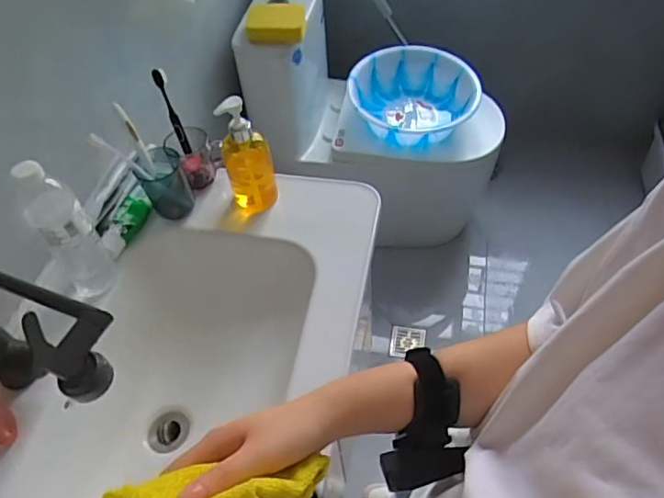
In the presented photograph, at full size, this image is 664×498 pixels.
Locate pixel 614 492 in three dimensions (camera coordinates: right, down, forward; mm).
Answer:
(123, 106, 233)

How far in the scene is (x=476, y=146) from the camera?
1.40m

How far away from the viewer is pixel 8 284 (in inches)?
23.68

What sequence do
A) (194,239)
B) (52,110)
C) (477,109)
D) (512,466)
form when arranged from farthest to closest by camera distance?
(477,109) > (52,110) > (194,239) > (512,466)

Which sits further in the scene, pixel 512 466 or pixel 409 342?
pixel 409 342

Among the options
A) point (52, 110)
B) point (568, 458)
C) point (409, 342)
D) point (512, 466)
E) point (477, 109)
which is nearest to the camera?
point (568, 458)

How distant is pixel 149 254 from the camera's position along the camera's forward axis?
0.82m

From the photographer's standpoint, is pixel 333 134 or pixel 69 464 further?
pixel 333 134

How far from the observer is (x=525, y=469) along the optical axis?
0.33 metres

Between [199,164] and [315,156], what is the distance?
2.018ft

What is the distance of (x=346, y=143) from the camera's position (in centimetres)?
142.4

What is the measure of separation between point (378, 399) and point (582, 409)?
0.521 feet

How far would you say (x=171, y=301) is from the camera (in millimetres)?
805

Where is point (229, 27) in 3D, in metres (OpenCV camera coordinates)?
(-0.292, -0.632, 1.566)

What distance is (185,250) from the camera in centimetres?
82.8

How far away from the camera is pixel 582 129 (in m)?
1.72

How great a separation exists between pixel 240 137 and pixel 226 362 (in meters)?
0.34

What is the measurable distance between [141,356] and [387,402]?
0.52 meters

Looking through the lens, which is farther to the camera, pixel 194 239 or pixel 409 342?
pixel 409 342

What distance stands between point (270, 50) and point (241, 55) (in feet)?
0.23

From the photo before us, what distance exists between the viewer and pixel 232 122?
779 mm

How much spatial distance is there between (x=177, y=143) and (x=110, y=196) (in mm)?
136

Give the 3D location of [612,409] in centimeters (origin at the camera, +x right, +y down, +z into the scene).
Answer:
(13.5, 7.7, 25.8)
